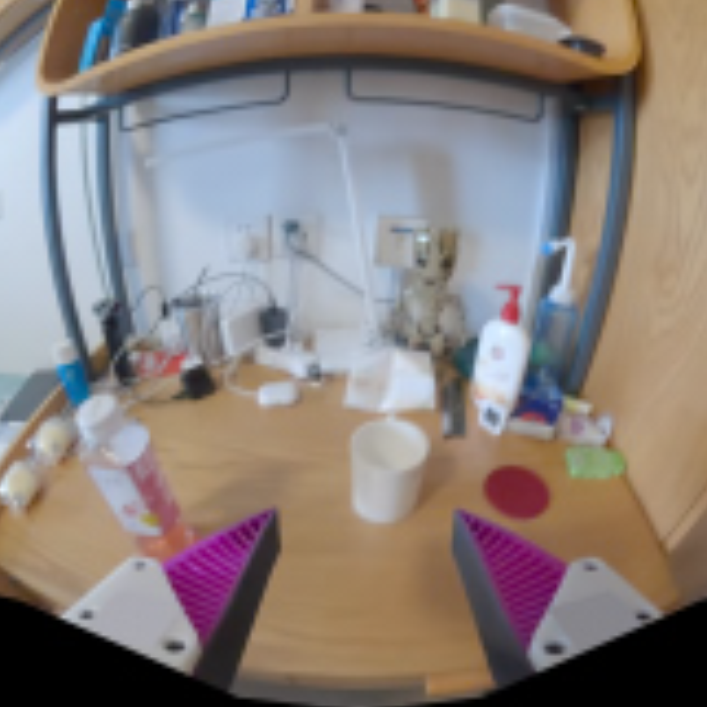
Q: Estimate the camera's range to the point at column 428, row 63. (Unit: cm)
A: 40 centimetres
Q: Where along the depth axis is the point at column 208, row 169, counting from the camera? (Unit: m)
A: 0.59 metres
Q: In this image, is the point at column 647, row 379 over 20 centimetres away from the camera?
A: yes
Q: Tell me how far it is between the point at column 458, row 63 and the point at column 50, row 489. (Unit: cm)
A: 81 centimetres
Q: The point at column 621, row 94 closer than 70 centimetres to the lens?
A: yes
